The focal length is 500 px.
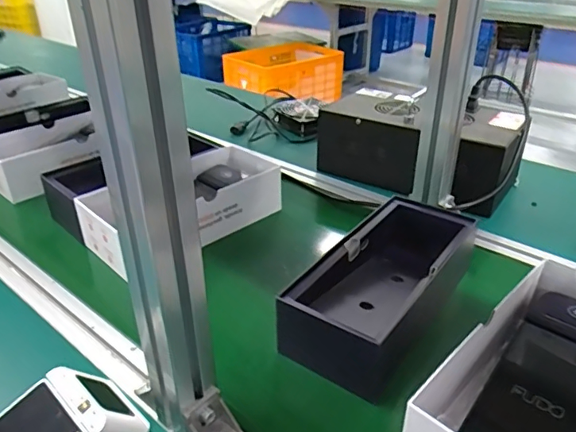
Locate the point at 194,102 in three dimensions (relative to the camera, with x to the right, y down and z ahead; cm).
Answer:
(-17.4, -21.1, 92.3)

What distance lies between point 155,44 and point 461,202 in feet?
1.79

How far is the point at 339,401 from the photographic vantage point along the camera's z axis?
1.549 ft

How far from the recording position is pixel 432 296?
19.45 inches

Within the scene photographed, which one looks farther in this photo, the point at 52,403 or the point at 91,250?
the point at 91,250

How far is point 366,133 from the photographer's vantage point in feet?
2.65

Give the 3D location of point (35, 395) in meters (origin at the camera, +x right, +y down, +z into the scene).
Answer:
(-0.198, 0.140, 0.390)

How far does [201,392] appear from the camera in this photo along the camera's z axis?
0.41m

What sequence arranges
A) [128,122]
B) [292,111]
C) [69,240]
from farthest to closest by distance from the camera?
[292,111]
[69,240]
[128,122]

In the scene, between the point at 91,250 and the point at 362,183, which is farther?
the point at 362,183

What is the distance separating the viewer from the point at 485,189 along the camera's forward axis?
699 millimetres

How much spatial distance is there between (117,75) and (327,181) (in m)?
0.62

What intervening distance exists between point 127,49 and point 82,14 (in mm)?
30

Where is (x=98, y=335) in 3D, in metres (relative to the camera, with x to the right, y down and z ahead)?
(-0.203, 0.129, 0.536)

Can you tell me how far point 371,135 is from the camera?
0.80 metres

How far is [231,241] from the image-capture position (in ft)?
2.29

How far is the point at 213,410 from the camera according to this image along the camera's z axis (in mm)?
411

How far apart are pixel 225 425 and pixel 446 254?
0.29 metres

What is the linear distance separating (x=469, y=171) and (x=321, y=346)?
361 mm

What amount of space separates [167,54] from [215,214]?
1.312ft

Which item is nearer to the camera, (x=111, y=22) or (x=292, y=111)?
(x=111, y=22)

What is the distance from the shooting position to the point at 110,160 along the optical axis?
303mm

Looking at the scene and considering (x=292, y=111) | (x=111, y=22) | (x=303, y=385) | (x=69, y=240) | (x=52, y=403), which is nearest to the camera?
(x=111, y=22)
